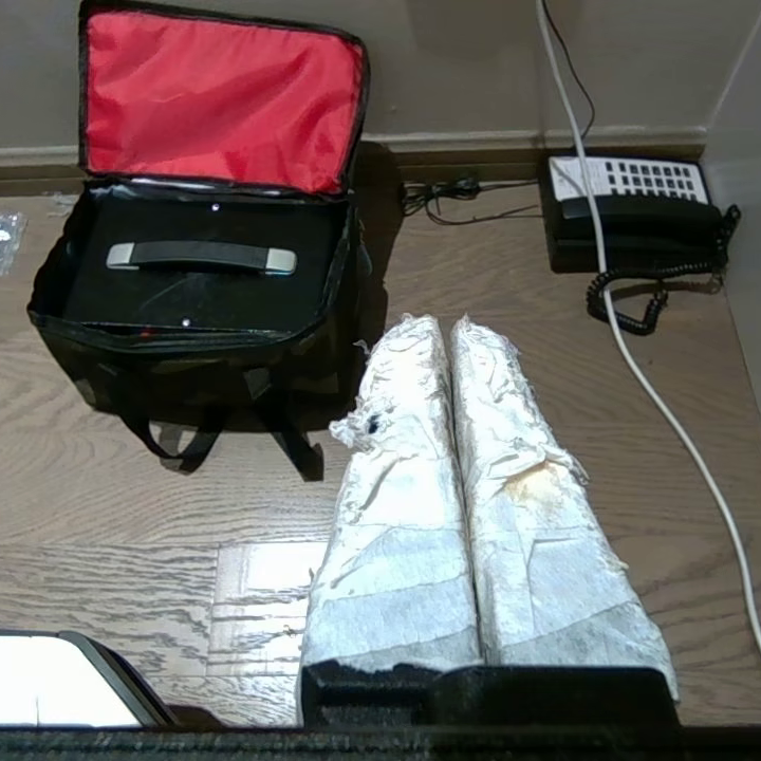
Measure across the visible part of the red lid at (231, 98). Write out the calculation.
Physical size ≈ 31.1 cm
Edge pixels: (83, 85), (363, 110)
Size in the image = √((363 - 83)² + (110 - 85)²) = 281 px
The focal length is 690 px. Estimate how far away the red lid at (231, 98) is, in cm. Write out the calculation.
Distance from the camera = focal length × physical size / size in the image = 690 × 31.1 / 281 = 76.4 cm
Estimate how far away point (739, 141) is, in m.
0.803
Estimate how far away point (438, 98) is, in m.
0.834
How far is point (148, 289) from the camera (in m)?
0.694
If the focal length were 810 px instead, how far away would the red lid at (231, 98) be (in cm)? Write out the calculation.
Distance from the camera = focal length × physical size / size in the image = 810 × 31.1 / 281 = 89.6 cm
